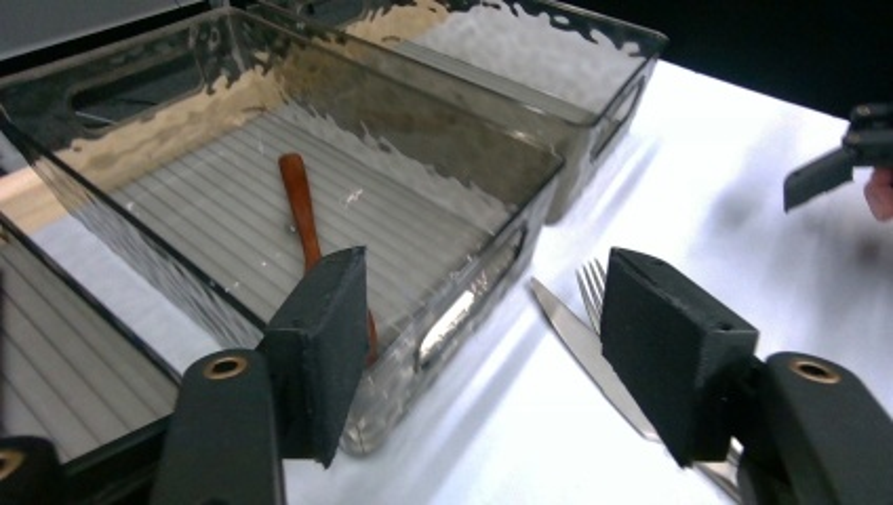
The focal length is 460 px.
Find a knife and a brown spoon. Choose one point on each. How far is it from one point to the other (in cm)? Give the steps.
Knife: at (578, 335), depth ~ 24.1 cm
Brown spoon: at (293, 171), depth ~ 30.5 cm
Difference in the image plane ~ 19.8 cm
Depth difference = 30.5 - 24.1 = 6.4 cm
Straight-line distance = sqrt(difference in the image plane**2 + depth difference**2) = sqrt(19.8**2 + 6.4**2) = 20.8 cm
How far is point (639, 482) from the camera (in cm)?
19.9
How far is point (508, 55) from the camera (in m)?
0.403
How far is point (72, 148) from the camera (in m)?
0.272
